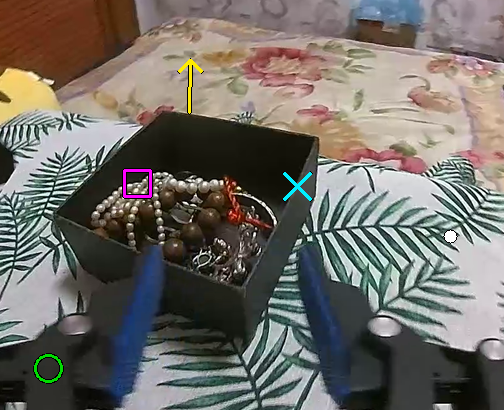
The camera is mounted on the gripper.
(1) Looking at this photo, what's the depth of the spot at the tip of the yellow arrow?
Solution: About 115.0 cm.
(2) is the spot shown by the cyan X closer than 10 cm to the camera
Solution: Nope.
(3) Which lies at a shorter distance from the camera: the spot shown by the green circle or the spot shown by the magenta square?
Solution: The spot shown by the green circle.
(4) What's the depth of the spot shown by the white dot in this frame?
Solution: About 25.0 cm.
